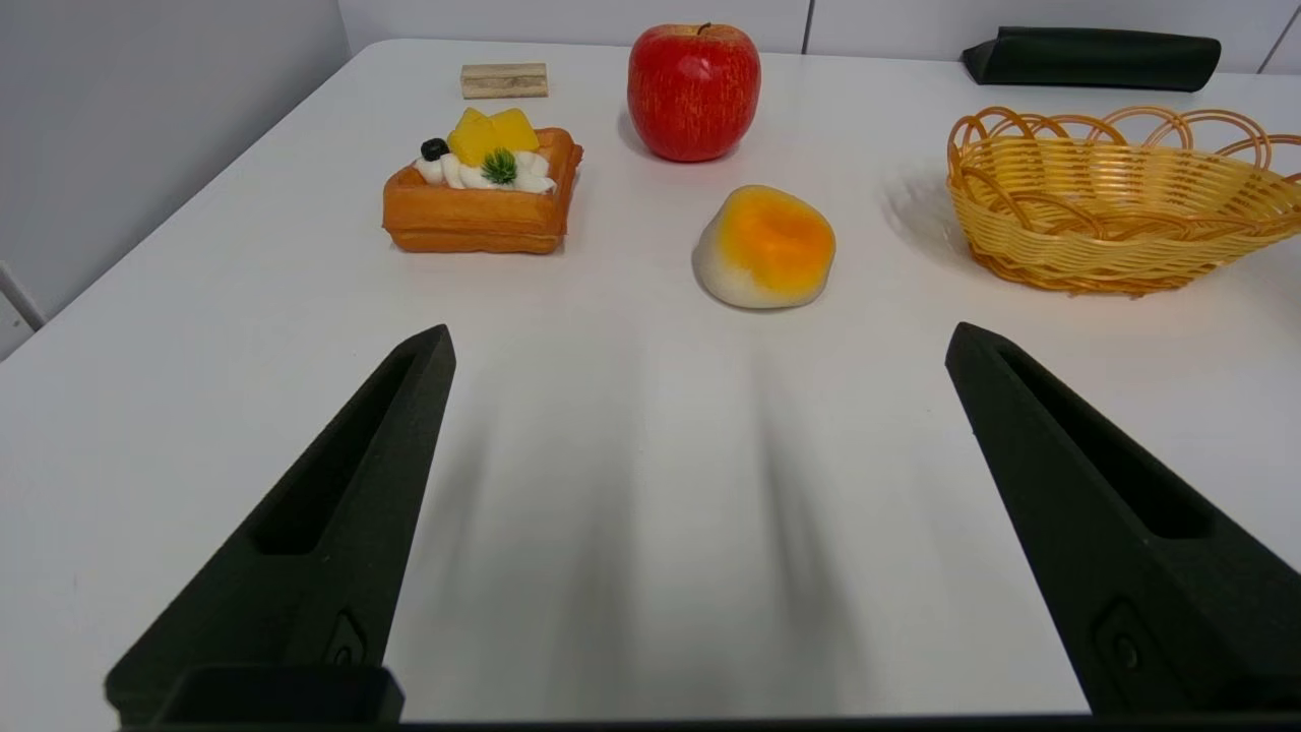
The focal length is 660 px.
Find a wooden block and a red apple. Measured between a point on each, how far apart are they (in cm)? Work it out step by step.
Wooden block: at (490, 79), depth ~ 46.4 cm
Red apple: at (693, 62), depth ~ 35.1 cm
Offset across the image ~ 14.5 cm
Depth offset = 46.4 - 35.1 = 11.3 cm
Distance = sqrt(offset across the image**2 + depth offset**2) = sqrt(14.5**2 + 11.3**2) = 18.4 cm
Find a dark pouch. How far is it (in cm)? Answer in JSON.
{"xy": [1050, 57], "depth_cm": 51.9}
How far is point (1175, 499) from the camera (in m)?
0.08
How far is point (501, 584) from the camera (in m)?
0.19
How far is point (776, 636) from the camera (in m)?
0.18
